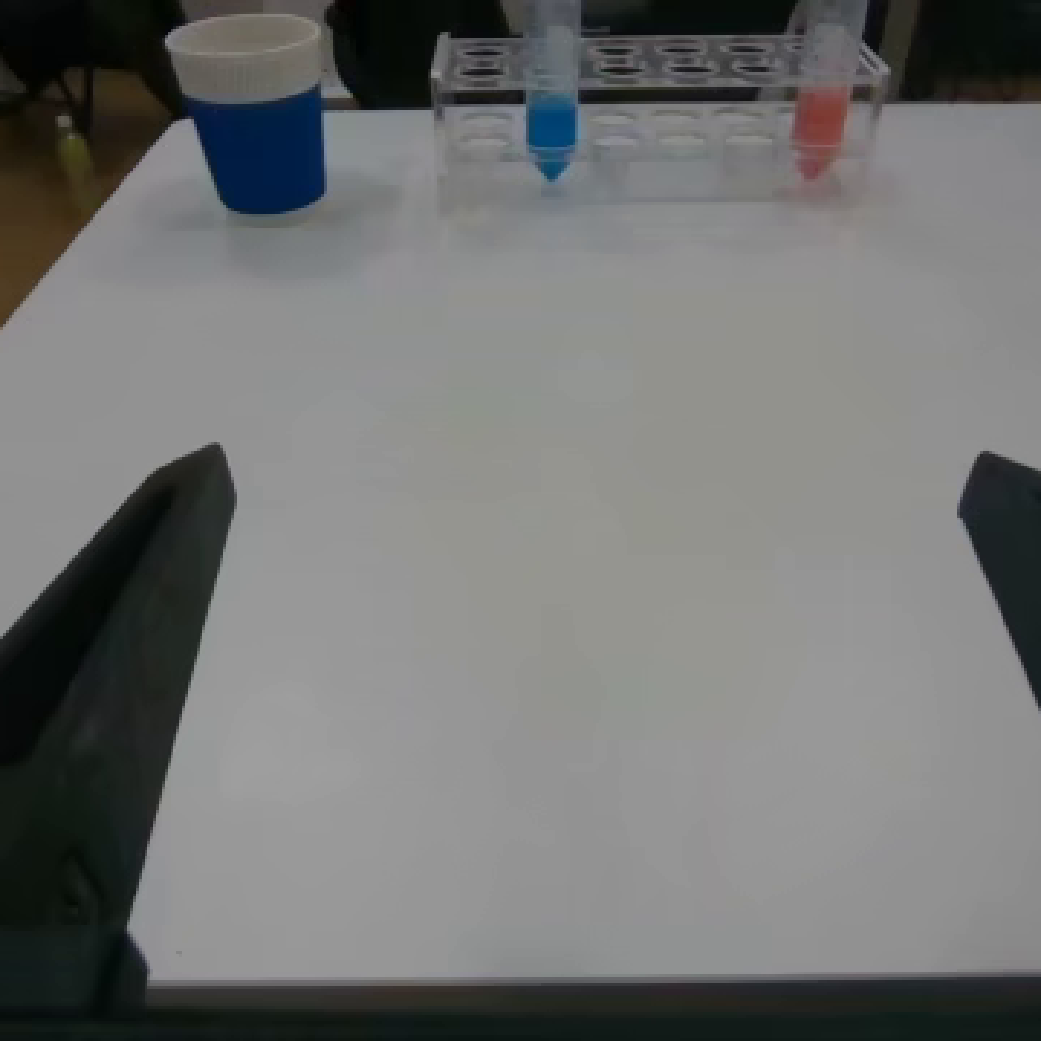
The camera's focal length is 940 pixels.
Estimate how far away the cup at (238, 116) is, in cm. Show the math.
True size ≈ 6.2 cm
Edge pixels: (194, 120), (318, 111)
Size in pixels = √((318 - 194)² + (120 - 111)²) = 124 px
Distance from the camera = focal length · true size / size in pixels = 940 · 6.2 / 124 = 47.0 cm
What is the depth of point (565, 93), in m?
0.481
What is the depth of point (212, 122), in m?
0.465
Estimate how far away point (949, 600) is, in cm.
29.9
